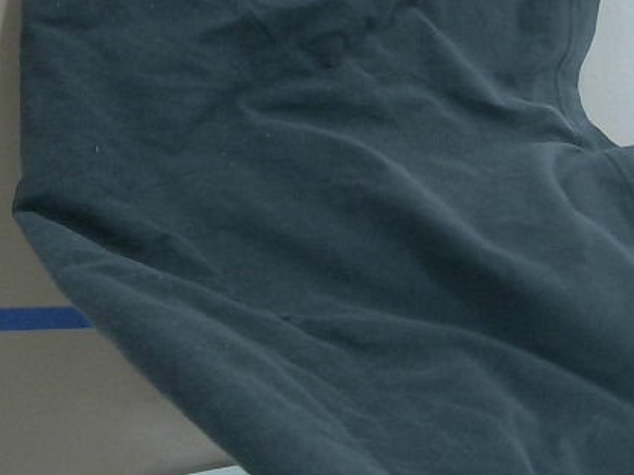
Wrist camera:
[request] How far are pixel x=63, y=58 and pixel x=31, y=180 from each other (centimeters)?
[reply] 5.4
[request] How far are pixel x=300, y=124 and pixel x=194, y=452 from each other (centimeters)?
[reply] 17.3
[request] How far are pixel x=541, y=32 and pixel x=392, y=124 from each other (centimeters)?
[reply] 15.8
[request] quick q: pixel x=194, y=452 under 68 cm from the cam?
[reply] Yes
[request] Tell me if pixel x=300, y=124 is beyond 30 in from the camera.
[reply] No
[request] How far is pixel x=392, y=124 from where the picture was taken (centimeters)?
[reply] 39.9
